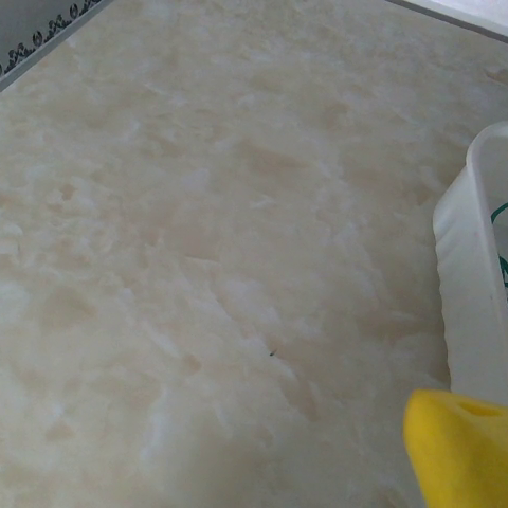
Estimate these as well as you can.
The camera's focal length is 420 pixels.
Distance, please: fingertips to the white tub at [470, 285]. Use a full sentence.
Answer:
Distance from the claw tips to the white tub at [470, 285] is estimated at 195 mm.
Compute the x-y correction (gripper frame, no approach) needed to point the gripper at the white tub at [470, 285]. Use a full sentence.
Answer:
The alignment correction needed for the white tub at [470, 285] in the end effector's frame is 146 mm to the right and 38 mm down.
